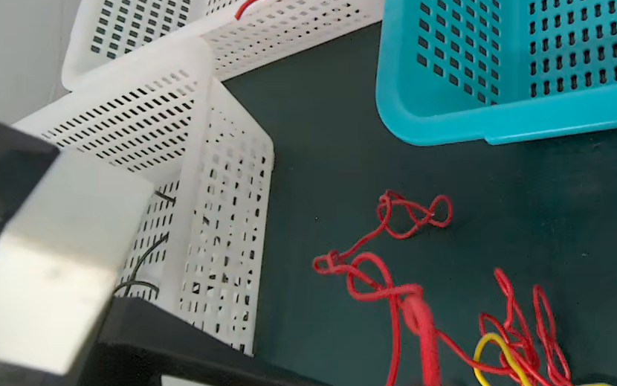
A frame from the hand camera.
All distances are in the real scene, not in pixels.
The distance separating the spot at pixel (x=389, y=351) and the spot at pixel (x=39, y=314) is roughly 0.253 metres.
Between the spot at pixel (x=194, y=364) and the spot at pixel (x=56, y=114), the one lying at greater depth is the spot at pixel (x=56, y=114).
The spot at pixel (x=258, y=73) is at a depth of 0.509 metres.
The distance from the spot at pixel (x=56, y=114) to the spot at pixel (x=258, y=73) is 0.177 metres.
How much farther the spot at pixel (x=107, y=97) is than the spot at pixel (x=39, y=314) from the camera: 0.360 metres.
Between the spot at pixel (x=389, y=351) and the spot at pixel (x=45, y=181), the one that comes first in depth is the spot at pixel (x=45, y=181).
Straight-line distance, the spot at pixel (x=107, y=97) to the spot at pixel (x=194, y=364): 0.336 metres.
